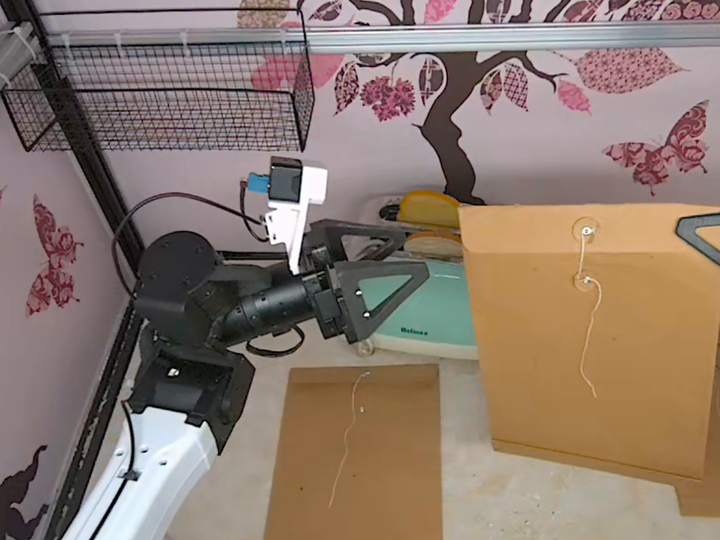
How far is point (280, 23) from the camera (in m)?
0.94
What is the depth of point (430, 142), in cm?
111.2
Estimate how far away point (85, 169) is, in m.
1.07
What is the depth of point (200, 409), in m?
0.52
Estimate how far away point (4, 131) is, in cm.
85.5
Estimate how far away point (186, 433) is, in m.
0.51
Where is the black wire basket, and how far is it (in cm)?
(239, 77), 95.1 cm
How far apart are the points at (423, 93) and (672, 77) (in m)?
0.38
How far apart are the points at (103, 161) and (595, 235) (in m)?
0.86
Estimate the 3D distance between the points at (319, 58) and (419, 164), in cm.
23.1
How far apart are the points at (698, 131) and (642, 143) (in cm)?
8.7
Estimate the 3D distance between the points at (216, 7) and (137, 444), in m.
0.68
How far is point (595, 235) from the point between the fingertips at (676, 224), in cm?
6.8
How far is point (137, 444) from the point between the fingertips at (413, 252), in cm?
27.7
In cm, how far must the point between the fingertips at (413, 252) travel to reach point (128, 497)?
30.3
